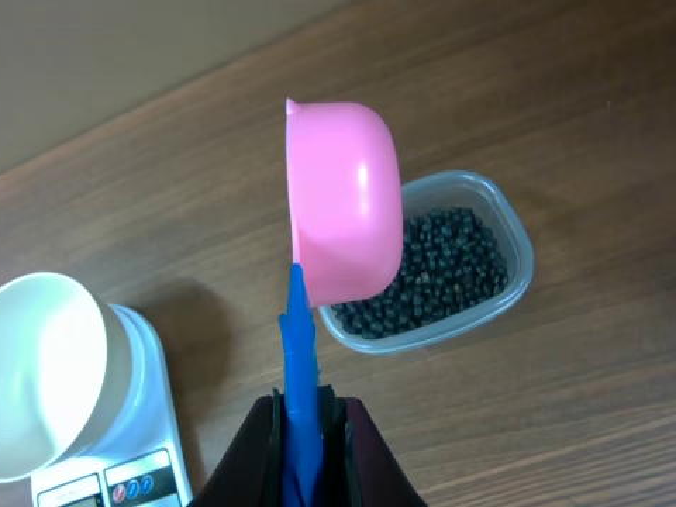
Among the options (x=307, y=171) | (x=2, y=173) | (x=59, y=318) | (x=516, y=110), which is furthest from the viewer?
(x=2, y=173)

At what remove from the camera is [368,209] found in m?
0.13

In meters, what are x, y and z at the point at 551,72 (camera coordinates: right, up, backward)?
(0.208, 0.177, -0.456)

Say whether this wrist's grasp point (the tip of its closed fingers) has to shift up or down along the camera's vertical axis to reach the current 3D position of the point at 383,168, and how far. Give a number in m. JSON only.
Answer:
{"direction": "up", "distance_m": 0.060}

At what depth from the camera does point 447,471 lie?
362 mm

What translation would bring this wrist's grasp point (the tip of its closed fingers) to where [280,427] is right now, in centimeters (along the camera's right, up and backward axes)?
(-0.4, 0.4, 1.5)

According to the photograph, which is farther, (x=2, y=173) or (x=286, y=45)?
(x=2, y=173)

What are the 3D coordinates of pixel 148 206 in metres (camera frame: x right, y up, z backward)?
(-0.218, 0.054, -0.512)

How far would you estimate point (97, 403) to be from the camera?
336 mm

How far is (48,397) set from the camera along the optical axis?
415 mm

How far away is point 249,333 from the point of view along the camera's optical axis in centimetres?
43.4

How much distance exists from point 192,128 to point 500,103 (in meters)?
0.34

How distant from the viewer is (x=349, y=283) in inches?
5.44

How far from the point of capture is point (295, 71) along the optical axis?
52.8 cm

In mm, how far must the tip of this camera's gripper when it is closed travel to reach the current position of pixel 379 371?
313

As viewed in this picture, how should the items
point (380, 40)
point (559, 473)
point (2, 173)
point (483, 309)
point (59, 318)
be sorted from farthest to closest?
1. point (2, 173)
2. point (380, 40)
3. point (59, 318)
4. point (559, 473)
5. point (483, 309)

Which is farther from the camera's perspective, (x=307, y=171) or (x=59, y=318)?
(x=59, y=318)

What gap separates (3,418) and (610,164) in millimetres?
589

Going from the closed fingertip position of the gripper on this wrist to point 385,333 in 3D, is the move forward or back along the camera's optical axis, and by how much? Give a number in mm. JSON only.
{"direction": "forward", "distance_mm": 247}

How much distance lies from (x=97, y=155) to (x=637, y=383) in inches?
23.83

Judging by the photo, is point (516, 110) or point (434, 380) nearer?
point (434, 380)

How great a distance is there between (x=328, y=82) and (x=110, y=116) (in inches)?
11.30

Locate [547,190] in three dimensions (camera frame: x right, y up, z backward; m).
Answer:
(0.186, 0.056, -0.418)

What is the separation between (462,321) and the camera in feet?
1.06

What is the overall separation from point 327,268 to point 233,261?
0.35m

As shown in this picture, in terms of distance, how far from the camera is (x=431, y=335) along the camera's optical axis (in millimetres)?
327

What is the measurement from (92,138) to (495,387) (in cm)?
54.6
